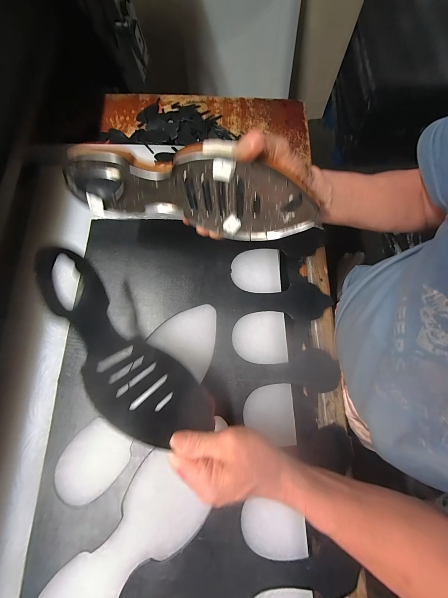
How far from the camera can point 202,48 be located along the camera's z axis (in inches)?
43.93

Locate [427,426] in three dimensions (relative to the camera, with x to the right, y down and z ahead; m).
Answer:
(0.189, 0.116, 0.230)

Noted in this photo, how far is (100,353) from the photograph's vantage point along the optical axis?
295 millimetres

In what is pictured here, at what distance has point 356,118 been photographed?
111.5cm

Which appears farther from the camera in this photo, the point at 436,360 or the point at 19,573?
the point at 19,573

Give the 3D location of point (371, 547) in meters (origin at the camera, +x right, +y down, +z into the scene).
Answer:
(0.139, 0.230, 0.244)

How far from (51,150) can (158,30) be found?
1.026 meters

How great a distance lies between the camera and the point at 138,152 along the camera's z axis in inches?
18.49

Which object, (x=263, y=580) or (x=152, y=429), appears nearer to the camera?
(x=152, y=429)

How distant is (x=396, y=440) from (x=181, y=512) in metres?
0.283

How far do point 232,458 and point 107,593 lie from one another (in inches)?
9.31

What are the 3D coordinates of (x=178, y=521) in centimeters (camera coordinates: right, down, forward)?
(-5.6, 27.3, 33.0)

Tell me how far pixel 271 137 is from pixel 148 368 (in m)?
0.291

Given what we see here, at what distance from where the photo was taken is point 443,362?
7.83 inches

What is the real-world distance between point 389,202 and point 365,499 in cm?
34.7

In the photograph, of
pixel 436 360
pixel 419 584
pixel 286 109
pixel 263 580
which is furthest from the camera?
pixel 286 109

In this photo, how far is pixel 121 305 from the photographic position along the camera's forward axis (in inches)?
15.26

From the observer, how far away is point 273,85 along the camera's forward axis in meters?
1.364

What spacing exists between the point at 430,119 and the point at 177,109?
4.308ft

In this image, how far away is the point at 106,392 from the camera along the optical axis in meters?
0.275

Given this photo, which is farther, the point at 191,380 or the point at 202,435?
the point at 191,380

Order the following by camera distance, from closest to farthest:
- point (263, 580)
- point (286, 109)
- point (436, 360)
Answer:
point (436, 360) → point (263, 580) → point (286, 109)

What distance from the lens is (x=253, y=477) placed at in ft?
0.816
